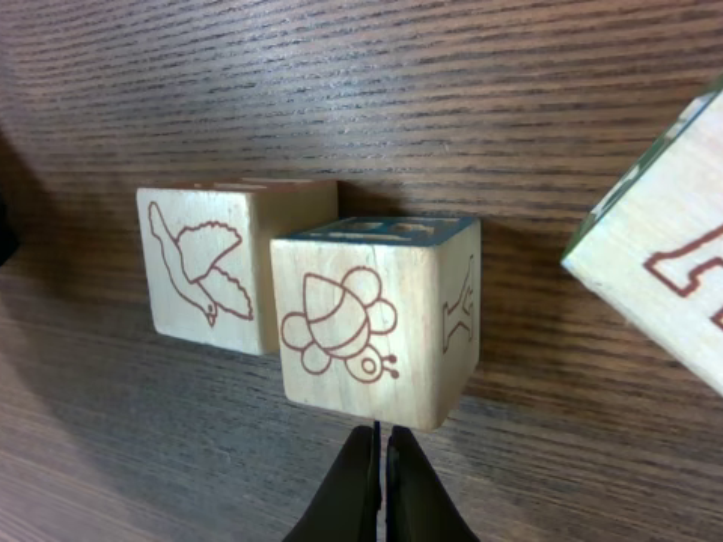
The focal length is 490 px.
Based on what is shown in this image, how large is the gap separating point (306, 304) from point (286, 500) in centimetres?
8.7

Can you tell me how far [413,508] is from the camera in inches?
2.45

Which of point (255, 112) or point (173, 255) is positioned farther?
point (255, 112)

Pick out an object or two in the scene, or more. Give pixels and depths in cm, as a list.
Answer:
- bird-picture cube [214,271]: 9.0 cm
- bee-picture cube [363,325]: 7.7 cm

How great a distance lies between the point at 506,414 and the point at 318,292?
5.3 centimetres

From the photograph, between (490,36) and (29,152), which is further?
(29,152)

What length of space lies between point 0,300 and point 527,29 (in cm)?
20.3

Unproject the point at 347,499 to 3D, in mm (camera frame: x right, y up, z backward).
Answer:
(-2, -30, -65)

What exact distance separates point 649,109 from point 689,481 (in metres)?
0.07

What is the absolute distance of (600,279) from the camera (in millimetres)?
60

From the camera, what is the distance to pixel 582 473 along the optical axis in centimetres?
9.8

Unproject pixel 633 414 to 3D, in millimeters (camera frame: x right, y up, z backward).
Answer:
(52, -28, -91)

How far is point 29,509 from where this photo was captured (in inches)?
8.78

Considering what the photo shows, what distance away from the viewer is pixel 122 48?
0.422 ft

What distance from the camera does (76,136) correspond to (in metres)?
0.15

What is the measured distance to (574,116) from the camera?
83 mm

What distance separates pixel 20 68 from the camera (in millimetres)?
150

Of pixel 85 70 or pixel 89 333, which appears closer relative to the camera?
pixel 85 70
